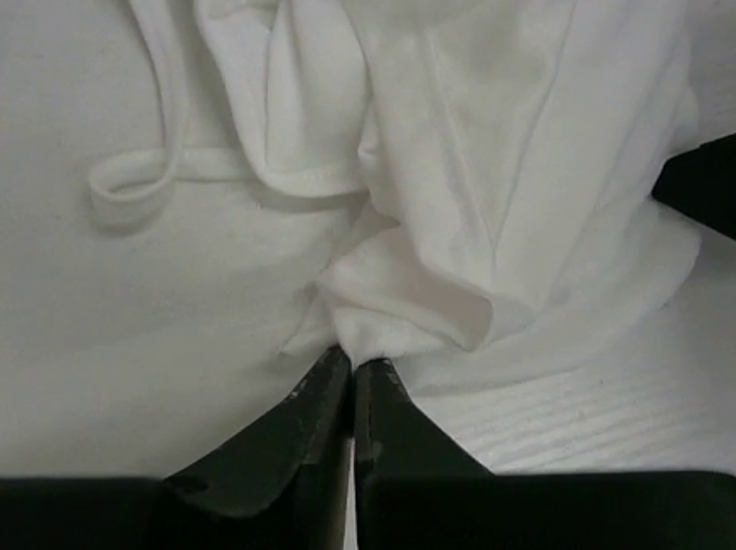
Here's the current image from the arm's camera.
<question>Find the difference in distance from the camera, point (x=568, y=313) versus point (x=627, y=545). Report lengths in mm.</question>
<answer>149 mm.</answer>
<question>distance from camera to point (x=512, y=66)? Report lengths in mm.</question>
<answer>146 mm.</answer>
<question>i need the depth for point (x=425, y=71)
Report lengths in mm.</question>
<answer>152 mm.</answer>
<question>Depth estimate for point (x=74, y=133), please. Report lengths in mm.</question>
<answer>162 mm.</answer>
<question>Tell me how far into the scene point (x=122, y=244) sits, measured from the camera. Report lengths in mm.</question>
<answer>164 mm.</answer>
